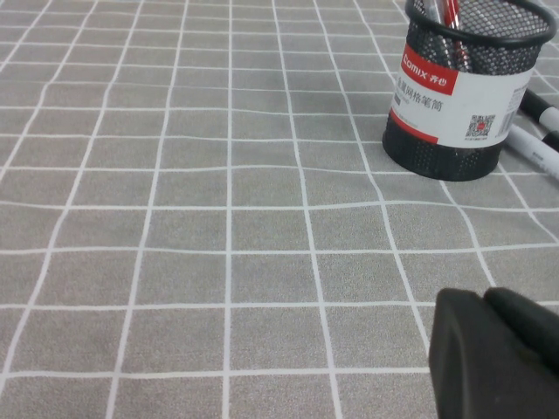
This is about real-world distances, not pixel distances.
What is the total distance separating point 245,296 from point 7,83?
327 mm

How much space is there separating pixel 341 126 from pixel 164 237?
0.563 ft

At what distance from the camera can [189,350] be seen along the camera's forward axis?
0.250m

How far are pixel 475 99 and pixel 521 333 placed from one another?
246 mm

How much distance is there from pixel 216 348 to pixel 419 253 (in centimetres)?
12.5

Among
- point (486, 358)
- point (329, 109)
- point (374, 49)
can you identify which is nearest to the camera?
point (486, 358)

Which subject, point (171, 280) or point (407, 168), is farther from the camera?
point (407, 168)

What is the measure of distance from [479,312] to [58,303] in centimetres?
23.1

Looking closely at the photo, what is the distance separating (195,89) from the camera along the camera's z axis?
0.454 m

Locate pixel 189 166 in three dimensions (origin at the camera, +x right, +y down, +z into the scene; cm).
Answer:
(-6.4, -3.4, 36.8)

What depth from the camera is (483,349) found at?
0.089 meters

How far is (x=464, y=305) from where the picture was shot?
0.107 meters

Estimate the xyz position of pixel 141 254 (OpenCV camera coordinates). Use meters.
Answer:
(-0.079, 0.023, 0.301)

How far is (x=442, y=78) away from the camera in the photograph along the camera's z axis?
0.313 m

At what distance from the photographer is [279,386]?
9.26 inches

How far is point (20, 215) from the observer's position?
1.080ft

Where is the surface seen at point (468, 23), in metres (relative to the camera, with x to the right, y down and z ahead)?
(0.113, -0.116, 0.324)

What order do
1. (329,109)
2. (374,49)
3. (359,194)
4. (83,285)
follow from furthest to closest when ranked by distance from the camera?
(374,49)
(329,109)
(359,194)
(83,285)

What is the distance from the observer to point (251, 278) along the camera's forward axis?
286 millimetres

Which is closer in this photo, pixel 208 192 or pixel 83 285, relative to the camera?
pixel 83 285

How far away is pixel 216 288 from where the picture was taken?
0.280 metres

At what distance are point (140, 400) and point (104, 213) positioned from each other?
0.136m

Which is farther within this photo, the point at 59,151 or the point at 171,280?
the point at 59,151
